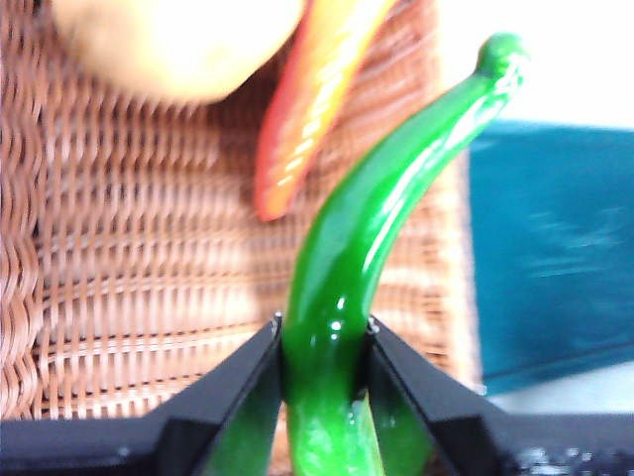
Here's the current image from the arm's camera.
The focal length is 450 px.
Compute the depth of the wicker basket seen at (150, 289) in camera coordinates. Use millimetres. Answer in JSON.
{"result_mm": 196}
Give the range difference of the point at (97, 317) relative to the green pepper seen at (367, 228). Use millimetres. Answer in JSON.
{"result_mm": 86}
Depth estimate for the point at (446, 220), please. Use millimetres. Answer in JSON.
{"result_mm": 197}
Work out how far the orange carrot seen at (312, 93) is from the camera's viewpoint. Use millimetres. Answer in JSON.
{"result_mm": 190}
For the log: distance between the orange carrot seen at (312, 93) and the green pepper seen at (367, 228)? Use millimetres. Answer in JSON.
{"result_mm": 108}
Compare the depth of the point at (494, 115) and the point at (573, 278); which is closer to the camera? Answer in JSON.
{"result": "point at (494, 115)"}
Which sits closer to the camera, the point at (567, 356) or the point at (270, 32), in this frame? Answer in JSON.
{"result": "point at (270, 32)"}
The point at (98, 289): less than 120 millimetres from camera? Answer in JSON.
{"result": false}
